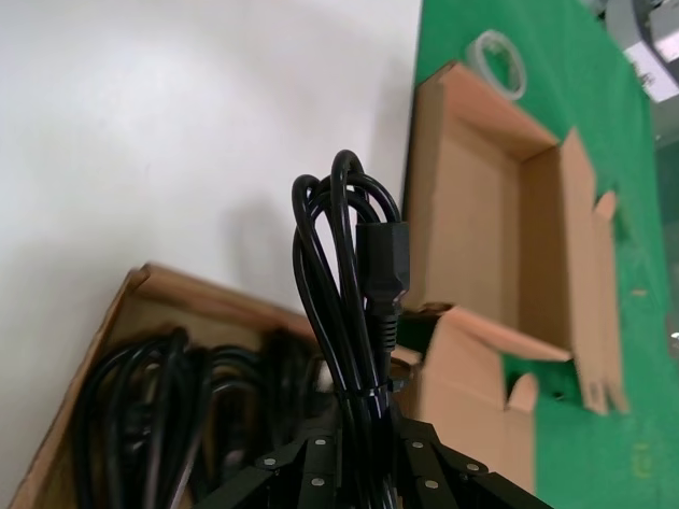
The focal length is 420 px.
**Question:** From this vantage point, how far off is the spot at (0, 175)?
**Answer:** Close to 21.4 cm.

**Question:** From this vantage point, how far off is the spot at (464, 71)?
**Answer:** Close to 39.8 cm.

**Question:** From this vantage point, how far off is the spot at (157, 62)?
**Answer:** Close to 27.5 cm.

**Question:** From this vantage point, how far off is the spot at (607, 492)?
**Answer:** Close to 46.9 cm.

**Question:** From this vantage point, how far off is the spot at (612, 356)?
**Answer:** Close to 53.8 cm.

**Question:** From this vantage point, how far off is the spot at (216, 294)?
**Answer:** Close to 22.1 cm.

